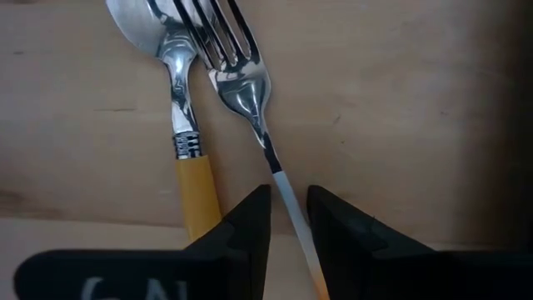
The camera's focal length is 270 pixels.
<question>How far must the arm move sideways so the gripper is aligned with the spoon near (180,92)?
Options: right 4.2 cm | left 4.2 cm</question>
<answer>left 4.2 cm</answer>
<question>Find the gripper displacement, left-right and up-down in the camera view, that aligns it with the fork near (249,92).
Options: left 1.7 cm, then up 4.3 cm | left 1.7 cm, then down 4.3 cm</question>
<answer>left 1.7 cm, then up 4.3 cm</answer>
